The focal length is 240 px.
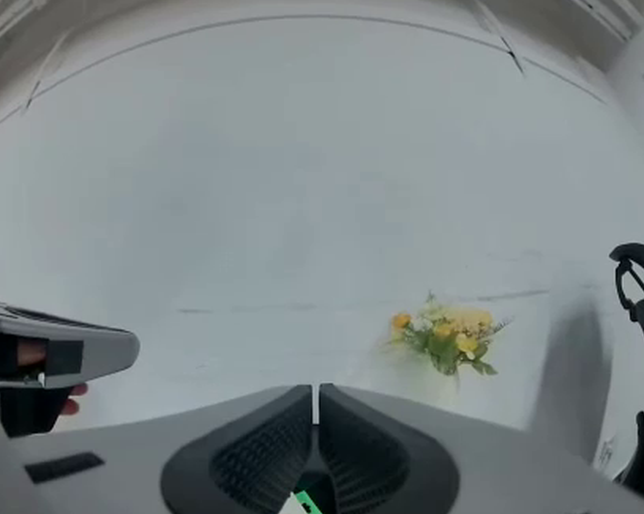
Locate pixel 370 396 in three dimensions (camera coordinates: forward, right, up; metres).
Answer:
(0.089, 0.020, -0.057)

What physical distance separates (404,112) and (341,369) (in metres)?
0.73

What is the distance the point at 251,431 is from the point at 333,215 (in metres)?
0.53

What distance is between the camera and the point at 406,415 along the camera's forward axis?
7.2 centimetres

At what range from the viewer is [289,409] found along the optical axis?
8.3 centimetres

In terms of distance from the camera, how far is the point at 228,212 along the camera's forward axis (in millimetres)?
550

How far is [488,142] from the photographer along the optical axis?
0.65 metres

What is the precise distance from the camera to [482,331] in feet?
1.23

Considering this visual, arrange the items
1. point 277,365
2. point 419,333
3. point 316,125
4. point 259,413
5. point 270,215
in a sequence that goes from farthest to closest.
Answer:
point 316,125
point 270,215
point 277,365
point 419,333
point 259,413

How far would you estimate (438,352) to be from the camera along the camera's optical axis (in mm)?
392

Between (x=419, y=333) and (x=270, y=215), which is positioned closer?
(x=419, y=333)

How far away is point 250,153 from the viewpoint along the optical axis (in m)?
0.59

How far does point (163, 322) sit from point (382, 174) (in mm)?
656

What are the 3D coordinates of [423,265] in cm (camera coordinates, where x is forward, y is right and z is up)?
(55.1, 24.5, -1.9)

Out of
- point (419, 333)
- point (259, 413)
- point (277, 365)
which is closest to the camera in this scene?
point (259, 413)

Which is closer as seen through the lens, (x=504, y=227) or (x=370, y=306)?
(x=370, y=306)

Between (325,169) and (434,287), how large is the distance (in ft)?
1.30

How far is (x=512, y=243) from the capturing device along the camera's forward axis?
1.910ft

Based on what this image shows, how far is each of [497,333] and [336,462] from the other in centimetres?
64.9

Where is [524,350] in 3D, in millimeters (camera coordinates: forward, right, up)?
(527, 570, -254)

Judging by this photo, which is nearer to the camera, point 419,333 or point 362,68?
point 419,333

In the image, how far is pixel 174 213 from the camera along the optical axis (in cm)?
54.2

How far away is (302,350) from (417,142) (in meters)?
0.63
